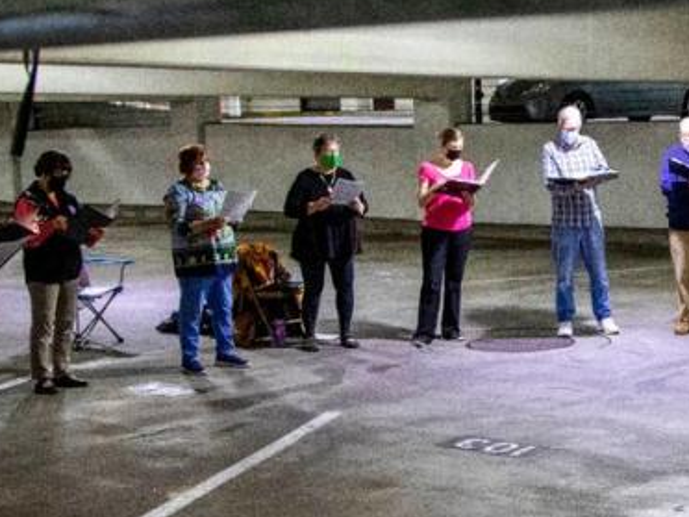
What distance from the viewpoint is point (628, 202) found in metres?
20.5

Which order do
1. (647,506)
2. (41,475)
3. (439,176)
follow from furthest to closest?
1. (439,176)
2. (41,475)
3. (647,506)

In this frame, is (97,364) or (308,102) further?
(308,102)

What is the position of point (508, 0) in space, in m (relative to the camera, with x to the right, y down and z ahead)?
(0.23, -0.37, 1.84)

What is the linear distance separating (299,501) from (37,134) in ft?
78.0

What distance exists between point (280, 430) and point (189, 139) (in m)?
18.1

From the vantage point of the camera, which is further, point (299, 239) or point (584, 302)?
point (584, 302)

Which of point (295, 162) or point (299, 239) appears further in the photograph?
point (295, 162)

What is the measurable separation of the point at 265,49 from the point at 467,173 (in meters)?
2.31

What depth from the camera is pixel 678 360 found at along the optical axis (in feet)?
33.5

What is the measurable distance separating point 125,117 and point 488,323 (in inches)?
859

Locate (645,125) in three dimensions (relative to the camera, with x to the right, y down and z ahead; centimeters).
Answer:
(474, -211, 2022)

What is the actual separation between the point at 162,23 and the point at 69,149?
26.8 metres

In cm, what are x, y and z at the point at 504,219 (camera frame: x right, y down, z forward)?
(271, -66, 2204)

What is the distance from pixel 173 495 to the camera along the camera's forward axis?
7.16m

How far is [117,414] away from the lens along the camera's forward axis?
9.24 metres

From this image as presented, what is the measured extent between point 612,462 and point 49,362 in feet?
15.6

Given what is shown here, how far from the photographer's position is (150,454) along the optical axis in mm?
8078

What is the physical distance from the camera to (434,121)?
22.3 metres

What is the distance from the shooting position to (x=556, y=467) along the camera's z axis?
7254mm

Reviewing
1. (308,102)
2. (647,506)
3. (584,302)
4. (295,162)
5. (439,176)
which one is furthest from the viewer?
(308,102)

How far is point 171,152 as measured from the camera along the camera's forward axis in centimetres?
2679

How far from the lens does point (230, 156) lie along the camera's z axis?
25.7 meters
